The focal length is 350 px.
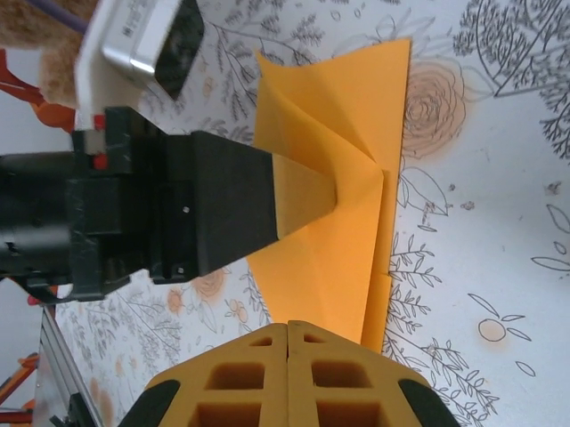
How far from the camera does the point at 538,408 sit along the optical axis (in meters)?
0.12

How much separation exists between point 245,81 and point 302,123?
63mm

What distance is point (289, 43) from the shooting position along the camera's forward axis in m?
0.20

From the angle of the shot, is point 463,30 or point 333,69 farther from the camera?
point 333,69

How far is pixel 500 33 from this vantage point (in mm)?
124

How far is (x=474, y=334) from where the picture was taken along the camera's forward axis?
12.8 centimetres

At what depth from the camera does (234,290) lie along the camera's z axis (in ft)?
0.75

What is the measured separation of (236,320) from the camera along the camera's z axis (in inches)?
8.93

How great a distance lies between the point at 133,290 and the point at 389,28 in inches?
12.23

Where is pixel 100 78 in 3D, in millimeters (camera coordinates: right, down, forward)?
(-78, -56, 146)

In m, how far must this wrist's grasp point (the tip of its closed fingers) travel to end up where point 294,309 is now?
0.10

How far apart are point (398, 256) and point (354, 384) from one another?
8.6 cm

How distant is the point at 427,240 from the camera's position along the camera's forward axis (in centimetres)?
14.1

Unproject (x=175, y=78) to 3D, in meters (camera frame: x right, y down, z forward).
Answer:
(-0.054, -0.066, 0.172)

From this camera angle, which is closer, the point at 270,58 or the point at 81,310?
the point at 270,58

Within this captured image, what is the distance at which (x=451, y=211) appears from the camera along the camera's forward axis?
0.442 feet

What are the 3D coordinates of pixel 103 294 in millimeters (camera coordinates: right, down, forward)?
(-61, 28, 118)

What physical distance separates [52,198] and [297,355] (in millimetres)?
118

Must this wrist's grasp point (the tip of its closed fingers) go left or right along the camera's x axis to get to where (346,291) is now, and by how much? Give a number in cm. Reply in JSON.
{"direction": "right", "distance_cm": 2.8}

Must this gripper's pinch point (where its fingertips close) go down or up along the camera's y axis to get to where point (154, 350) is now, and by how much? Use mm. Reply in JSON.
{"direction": "down", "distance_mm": 87}

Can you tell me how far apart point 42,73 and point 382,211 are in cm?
28.9

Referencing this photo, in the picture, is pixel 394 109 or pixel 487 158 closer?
pixel 487 158

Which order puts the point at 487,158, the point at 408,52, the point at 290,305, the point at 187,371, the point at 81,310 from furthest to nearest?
the point at 81,310, the point at 290,305, the point at 408,52, the point at 487,158, the point at 187,371

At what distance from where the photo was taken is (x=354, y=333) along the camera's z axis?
16.0 centimetres

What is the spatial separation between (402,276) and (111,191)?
117mm

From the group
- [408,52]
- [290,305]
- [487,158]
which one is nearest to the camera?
[487,158]

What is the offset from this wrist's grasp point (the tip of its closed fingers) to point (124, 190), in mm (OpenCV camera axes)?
(-55, -42, 25)
